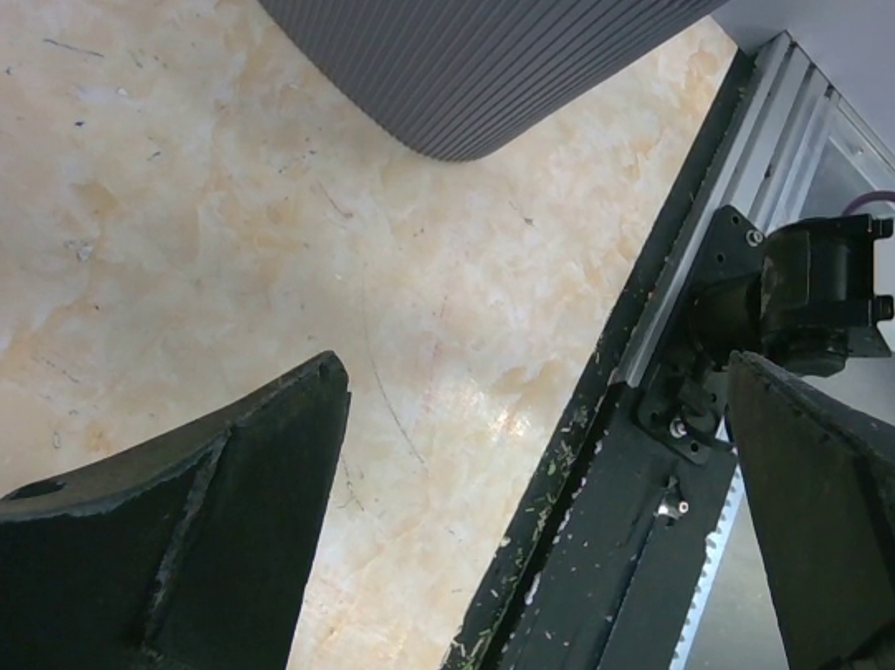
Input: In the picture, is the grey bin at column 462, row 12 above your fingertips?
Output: Yes.
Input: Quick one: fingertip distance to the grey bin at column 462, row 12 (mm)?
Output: About 182 mm.
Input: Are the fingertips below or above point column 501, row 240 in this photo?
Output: Below.
